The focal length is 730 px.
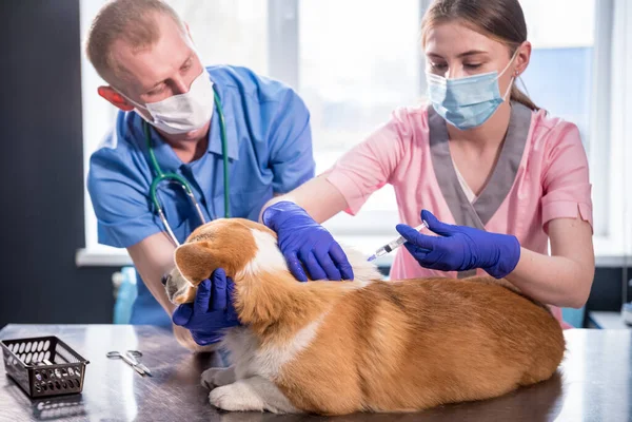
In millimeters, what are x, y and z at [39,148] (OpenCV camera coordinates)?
(-1292, -293, 3420)

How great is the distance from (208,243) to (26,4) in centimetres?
259

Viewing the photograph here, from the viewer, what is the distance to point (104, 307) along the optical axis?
353 centimetres

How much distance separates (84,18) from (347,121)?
1326 mm

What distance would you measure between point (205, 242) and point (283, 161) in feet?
2.62

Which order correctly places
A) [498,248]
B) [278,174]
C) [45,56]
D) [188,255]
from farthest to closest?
[45,56], [278,174], [498,248], [188,255]

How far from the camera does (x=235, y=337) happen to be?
4.49ft

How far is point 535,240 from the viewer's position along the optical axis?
180cm

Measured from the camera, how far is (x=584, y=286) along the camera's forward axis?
5.19 ft

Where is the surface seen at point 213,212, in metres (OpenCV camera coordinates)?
(-0.28, 0.00, 2.02)

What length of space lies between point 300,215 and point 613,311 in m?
2.38

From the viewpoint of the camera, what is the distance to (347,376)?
1.29 m

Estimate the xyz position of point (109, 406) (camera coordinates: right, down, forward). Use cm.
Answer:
(-39, 37, 140)

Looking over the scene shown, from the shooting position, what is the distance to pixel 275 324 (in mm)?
1306

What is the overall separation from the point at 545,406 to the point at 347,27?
2.52 meters

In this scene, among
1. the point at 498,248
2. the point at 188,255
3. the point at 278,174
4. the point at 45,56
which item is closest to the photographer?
the point at 188,255

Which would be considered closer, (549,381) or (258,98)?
(549,381)

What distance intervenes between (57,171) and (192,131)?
1.74 meters

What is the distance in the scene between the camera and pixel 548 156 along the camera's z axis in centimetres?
175

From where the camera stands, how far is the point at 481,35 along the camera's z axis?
167cm

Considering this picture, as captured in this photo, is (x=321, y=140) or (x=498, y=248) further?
(x=321, y=140)

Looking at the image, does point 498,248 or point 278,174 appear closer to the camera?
point 498,248

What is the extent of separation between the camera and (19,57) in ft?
11.1
